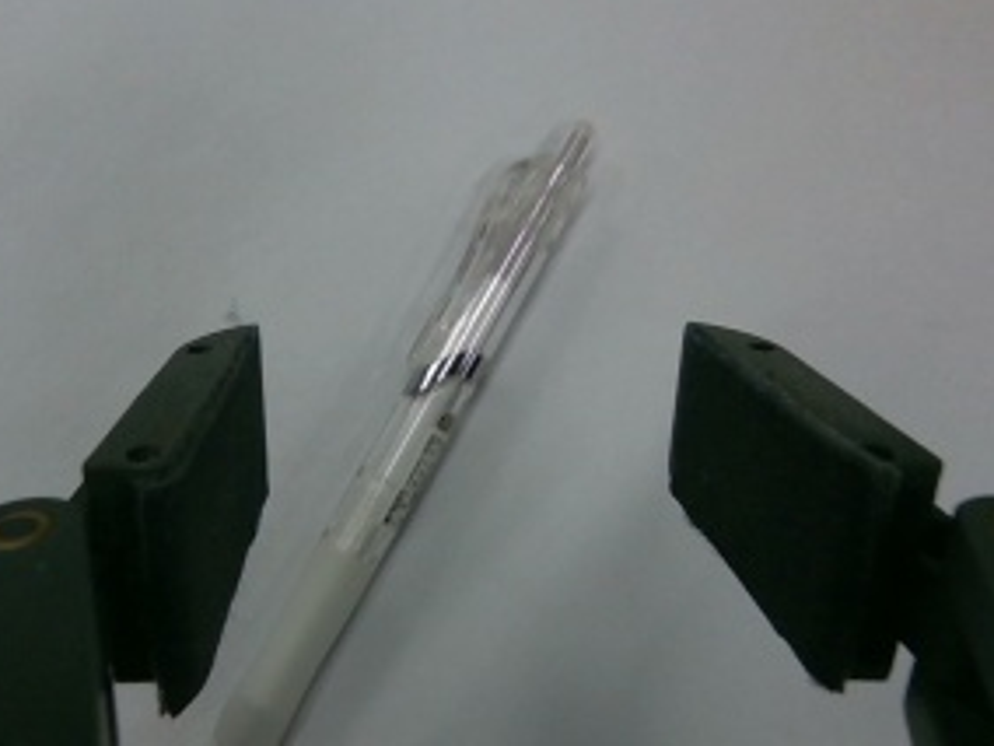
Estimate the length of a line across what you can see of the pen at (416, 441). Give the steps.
True size: about 1.2 cm
Edge pixels: (386, 425), (442, 454)
Size in the image = sqrt((442 - 386)^2 + (454 - 425)^2) = 63 px
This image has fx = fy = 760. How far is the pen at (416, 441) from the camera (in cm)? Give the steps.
Depth = focal length * true size / size in the image = 760 * 1.2 / 63 = 14.5 cm
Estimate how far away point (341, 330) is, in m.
0.153
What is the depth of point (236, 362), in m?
0.090
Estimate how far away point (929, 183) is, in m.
0.160
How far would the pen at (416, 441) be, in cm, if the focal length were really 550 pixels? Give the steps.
Depth = focal length * true size / size in the image = 550 * 1.2 / 63 = 10.5 cm
